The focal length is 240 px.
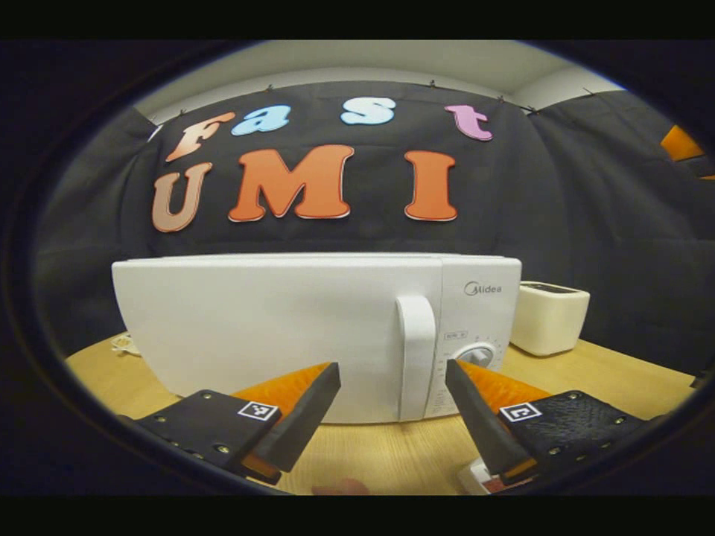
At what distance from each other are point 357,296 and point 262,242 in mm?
565

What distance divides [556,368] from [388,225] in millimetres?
556

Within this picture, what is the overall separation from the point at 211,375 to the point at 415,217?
628 millimetres

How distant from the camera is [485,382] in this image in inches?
3.86

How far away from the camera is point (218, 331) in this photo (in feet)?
0.534

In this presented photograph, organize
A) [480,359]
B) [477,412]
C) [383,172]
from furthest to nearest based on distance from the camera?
[383,172] > [480,359] > [477,412]

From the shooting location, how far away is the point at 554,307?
27.1cm

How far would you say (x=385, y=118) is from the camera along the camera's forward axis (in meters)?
0.631

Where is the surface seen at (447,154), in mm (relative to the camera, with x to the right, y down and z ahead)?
(283, -424, 654)

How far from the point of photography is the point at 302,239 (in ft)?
2.092

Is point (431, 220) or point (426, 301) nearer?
point (426, 301)

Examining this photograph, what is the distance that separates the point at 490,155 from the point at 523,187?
0.577 ft

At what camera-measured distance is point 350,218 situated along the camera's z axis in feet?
2.098

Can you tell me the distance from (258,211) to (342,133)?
0.366 metres

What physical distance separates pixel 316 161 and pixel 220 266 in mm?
585

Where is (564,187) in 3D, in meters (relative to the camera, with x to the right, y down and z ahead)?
(0.811, -0.382, 0.631)

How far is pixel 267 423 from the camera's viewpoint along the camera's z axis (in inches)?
2.54

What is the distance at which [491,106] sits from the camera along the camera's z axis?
0.677m

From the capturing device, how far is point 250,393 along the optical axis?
9.4 centimetres

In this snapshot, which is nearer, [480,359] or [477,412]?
[477,412]

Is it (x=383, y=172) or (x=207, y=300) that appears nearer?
(x=207, y=300)

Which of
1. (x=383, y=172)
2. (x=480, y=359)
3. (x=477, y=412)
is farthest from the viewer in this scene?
(x=383, y=172)

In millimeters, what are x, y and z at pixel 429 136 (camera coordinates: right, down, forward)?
(223, -498, 652)
